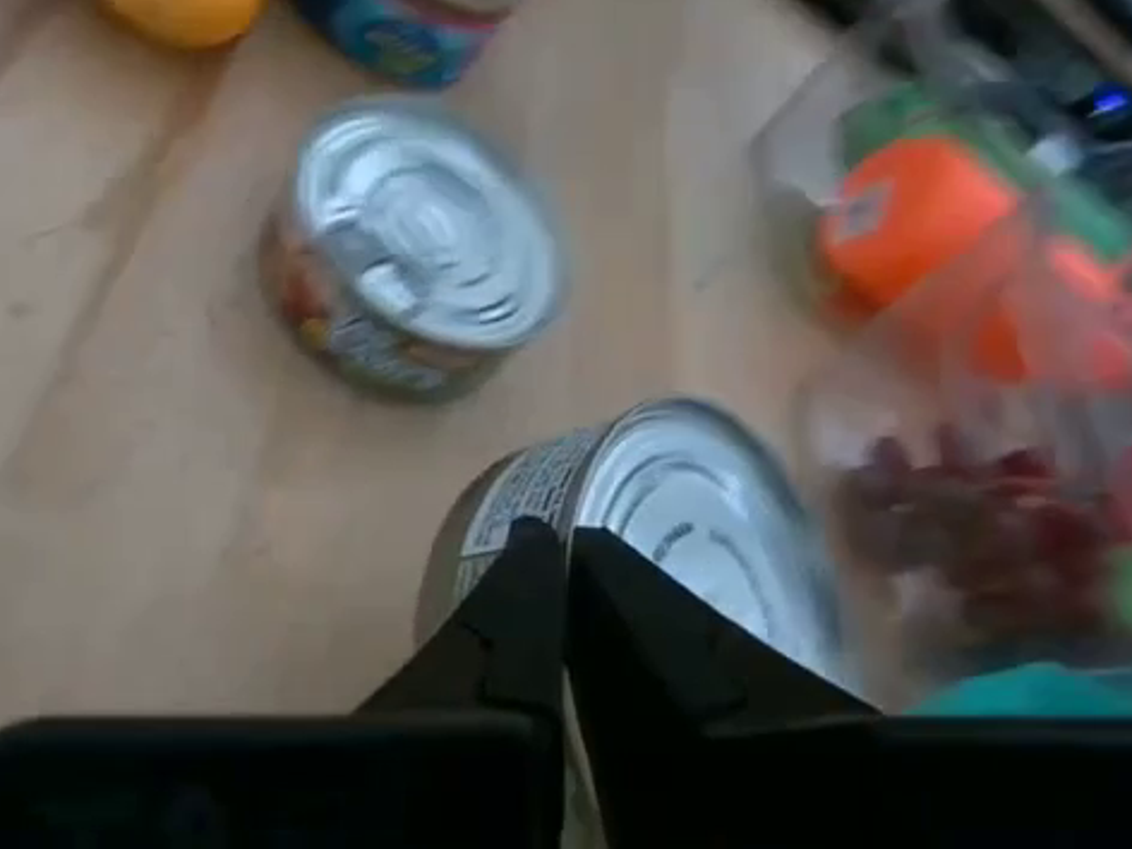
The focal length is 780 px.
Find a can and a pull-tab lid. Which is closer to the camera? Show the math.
Can: at (413, 269), depth ≈ 20.4 cm
Pull-tab lid: at (689, 492), depth ≈ 13.5 cm
Depths: 13.5 < 20.4
Closer: pull-tab lid
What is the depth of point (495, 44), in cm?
34.1
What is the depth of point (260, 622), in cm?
17.8
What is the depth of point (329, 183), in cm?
20.2
